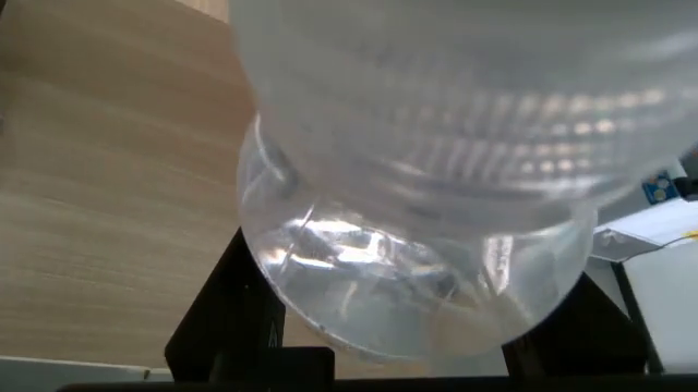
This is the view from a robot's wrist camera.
The distance between the camera and the surface at x=123, y=211 comes out to 0.345 m.
Comparing how far the surface at x=23, y=258 and the surface at x=148, y=133 are from the camera, the farther is the surface at x=148, y=133.
Judging by eye, the surface at x=226, y=154 is 0.421 m from the camera.
Taking depth into account, the surface at x=23, y=258 and the surface at x=218, y=154 are 0.199 m apart.
The estimated depth of the surface at x=160, y=142 from the camera is 0.391 m.
